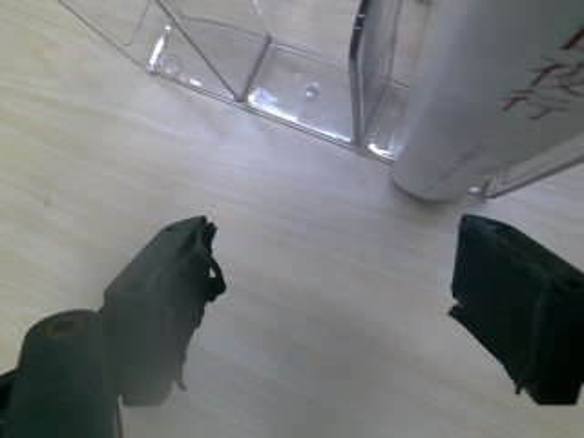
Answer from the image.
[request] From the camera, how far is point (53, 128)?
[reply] 28.6cm
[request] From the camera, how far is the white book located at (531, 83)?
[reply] 7.6cm
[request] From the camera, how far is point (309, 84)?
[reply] 24.8cm
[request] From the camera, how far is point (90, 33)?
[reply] 28.5cm
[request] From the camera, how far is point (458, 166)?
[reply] 13.8cm
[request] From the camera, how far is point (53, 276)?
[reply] 27.6cm
